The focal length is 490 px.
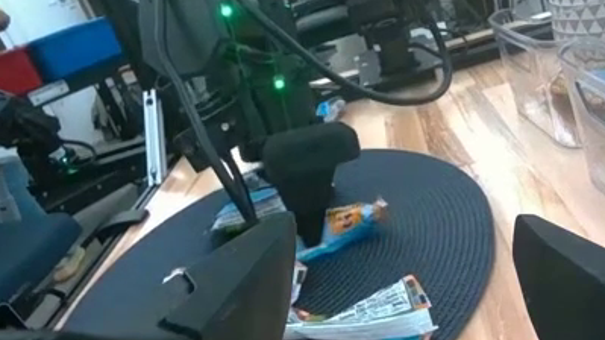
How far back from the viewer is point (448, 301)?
1.041ft

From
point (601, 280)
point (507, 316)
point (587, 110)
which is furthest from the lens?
point (587, 110)

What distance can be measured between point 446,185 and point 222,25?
244mm

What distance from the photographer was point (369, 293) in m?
0.352

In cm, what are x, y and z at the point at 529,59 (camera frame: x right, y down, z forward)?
(22.8, -11.0, 46.8)

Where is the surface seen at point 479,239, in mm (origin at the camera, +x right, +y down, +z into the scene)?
(133, 52, 359)

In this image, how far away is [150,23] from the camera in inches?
13.52

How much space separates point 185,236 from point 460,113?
1.119ft

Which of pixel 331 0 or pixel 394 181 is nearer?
pixel 394 181

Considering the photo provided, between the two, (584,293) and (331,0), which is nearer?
(584,293)

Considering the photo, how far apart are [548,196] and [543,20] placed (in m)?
0.425

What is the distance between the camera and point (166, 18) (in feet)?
1.082

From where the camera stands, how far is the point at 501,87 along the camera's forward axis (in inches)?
23.69

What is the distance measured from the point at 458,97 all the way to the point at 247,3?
386 mm

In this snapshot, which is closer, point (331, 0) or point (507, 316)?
point (507, 316)

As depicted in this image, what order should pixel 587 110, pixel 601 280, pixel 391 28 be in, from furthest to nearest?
1. pixel 391 28
2. pixel 587 110
3. pixel 601 280

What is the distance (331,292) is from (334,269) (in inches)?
1.03

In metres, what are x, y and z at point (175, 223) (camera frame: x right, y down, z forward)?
(-0.140, 0.060, 0.577)

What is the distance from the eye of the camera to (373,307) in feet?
1.012

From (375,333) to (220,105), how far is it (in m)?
0.190

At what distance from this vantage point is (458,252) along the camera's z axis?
0.355 metres

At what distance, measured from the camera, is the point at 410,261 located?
0.367 metres

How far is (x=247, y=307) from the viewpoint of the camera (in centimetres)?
7.6
